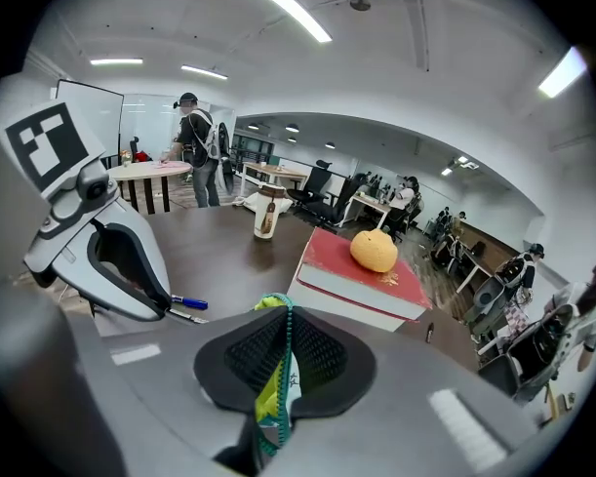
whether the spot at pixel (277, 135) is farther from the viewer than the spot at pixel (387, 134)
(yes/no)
Yes

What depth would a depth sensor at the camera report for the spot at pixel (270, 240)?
I'd estimate 51.9 centimetres.

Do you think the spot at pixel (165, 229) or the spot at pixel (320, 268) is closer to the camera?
The spot at pixel (320, 268) is nearer the lens.

